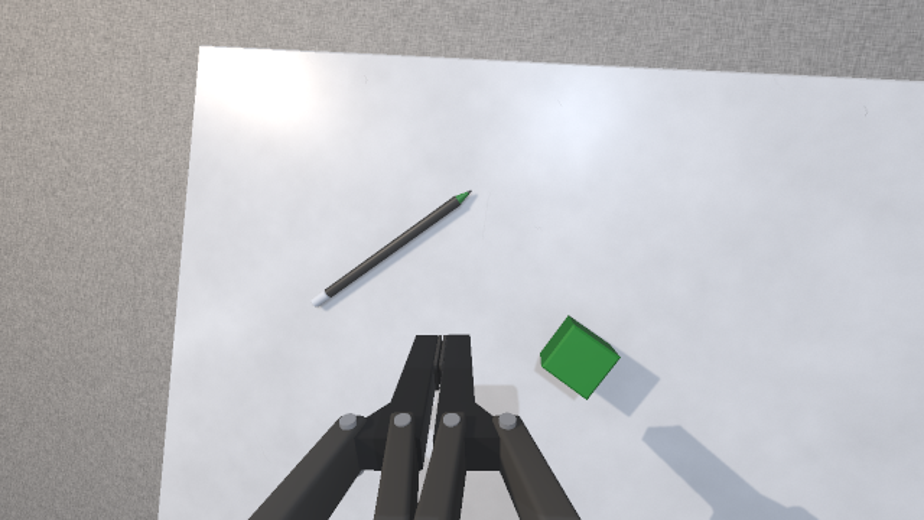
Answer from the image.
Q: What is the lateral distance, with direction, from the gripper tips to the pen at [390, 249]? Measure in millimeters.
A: left 49
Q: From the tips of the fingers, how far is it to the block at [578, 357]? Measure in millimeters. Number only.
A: 109
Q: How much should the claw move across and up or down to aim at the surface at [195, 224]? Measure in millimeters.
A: left 219, then up 7
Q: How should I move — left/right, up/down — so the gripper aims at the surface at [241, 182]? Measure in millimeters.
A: left 175, then up 41
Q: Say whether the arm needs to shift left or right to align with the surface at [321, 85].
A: left
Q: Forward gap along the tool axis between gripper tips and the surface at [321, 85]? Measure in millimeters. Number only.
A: 177
